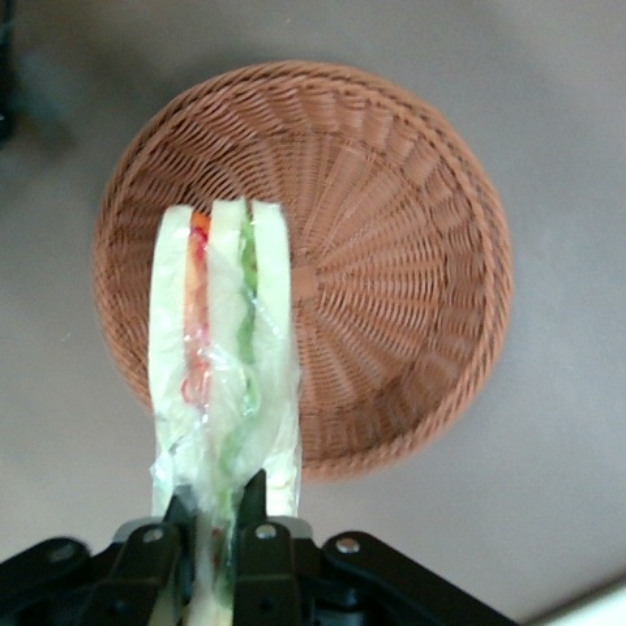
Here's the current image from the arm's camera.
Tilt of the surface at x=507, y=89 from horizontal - 0 deg
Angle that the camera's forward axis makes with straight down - 16 deg
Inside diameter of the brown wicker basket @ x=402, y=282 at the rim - 265 mm
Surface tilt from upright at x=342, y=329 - 89 deg
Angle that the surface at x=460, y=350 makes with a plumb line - 28 deg
